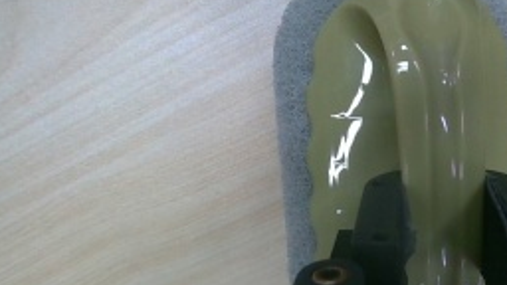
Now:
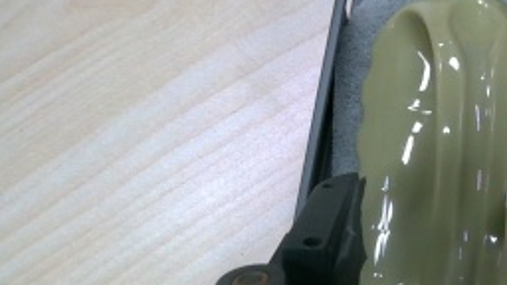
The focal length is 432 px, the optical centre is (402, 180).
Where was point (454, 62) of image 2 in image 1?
moved
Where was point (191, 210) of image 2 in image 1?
out of view
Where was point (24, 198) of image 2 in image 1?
out of view
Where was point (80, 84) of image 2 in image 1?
out of view
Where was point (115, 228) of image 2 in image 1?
out of view
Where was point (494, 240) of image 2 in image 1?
moved
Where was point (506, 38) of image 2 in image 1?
moved
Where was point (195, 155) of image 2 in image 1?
out of view
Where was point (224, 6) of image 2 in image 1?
out of view
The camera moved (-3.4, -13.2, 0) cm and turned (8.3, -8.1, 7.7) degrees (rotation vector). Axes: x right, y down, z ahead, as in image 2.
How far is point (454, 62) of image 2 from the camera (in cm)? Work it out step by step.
Same point in image 1: it moved, so can't triangulate
Depth ≈ 12.8 cm
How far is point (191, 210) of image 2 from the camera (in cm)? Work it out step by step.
Same point in image 1: out of view, so can't triangulate
Depth ≈ 16.9 cm
